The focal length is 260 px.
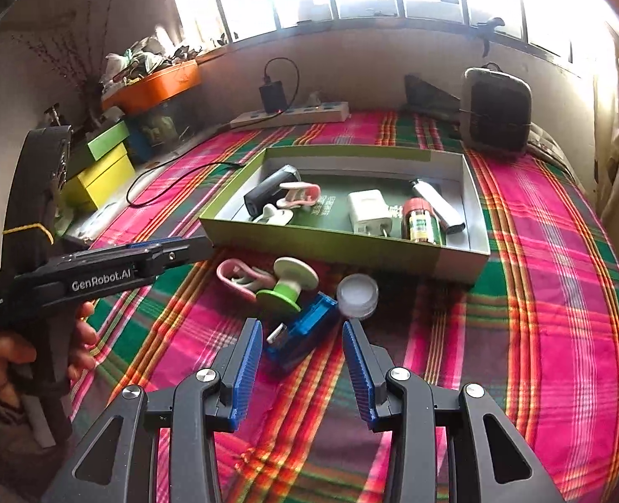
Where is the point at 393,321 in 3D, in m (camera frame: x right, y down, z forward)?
(0.056, 0.046, 0.161)

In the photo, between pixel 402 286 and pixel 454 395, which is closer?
pixel 454 395

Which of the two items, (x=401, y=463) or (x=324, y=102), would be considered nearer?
(x=401, y=463)

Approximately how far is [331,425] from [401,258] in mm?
118

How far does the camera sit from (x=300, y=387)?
13.9cm

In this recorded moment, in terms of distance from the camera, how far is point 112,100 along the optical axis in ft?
1.386

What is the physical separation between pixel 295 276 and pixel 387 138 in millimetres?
309

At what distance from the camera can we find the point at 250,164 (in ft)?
0.932

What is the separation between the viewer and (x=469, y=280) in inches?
6.42

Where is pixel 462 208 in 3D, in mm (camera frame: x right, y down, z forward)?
(153, -44, 221)

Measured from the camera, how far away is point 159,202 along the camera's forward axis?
348 millimetres

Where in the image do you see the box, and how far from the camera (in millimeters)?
[465,256], 150 millimeters

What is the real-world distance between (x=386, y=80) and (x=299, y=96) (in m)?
0.206

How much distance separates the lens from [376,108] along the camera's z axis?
0.496 m

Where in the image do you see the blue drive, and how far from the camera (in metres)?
[306, 330], 0.146 metres

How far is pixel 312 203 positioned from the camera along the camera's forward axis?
254mm

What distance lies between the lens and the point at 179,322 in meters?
0.185

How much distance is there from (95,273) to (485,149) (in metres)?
0.457

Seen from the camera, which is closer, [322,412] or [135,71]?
[322,412]

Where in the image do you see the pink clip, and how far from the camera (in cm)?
[239,276], 19.4 cm
